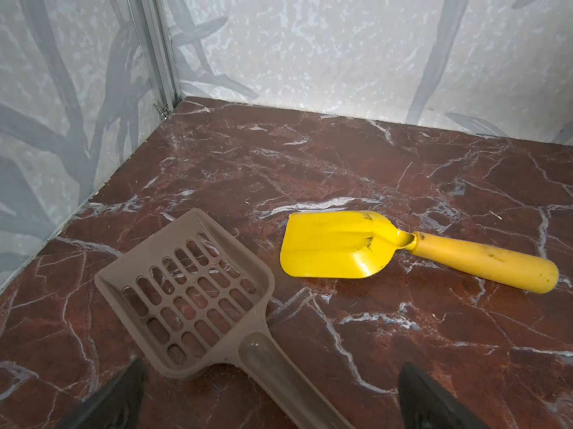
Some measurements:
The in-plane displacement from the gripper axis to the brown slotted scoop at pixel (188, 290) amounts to 6.0 cm left and 3.8 cm down.
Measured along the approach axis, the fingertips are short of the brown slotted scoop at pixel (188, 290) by 9.6 cm.
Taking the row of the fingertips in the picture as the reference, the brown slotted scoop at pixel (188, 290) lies above it.
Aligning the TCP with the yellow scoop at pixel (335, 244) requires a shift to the right.
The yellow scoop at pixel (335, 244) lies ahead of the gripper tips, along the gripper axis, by 11.3 cm.
